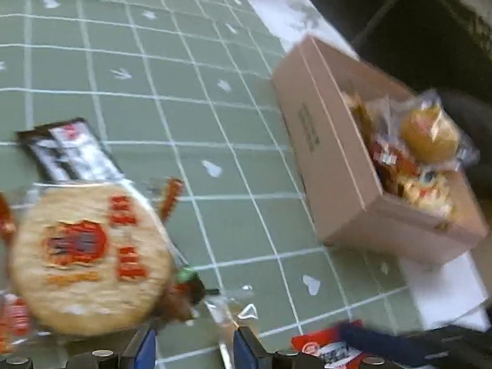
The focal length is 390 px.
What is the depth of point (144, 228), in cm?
19.1
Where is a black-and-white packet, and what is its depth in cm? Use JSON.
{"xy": [74, 153], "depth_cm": 21.9}
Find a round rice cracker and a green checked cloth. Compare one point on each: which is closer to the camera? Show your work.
Round rice cracker: at (87, 260), depth ≈ 17.7 cm
Green checked cloth: at (98, 69), depth ≈ 27.7 cm
Compare the depths: 17.7 < 27.7
Answer: round rice cracker
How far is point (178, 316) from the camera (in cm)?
19.4
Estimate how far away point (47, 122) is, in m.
0.23
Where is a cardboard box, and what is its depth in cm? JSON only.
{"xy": [338, 158], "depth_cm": 27.6}
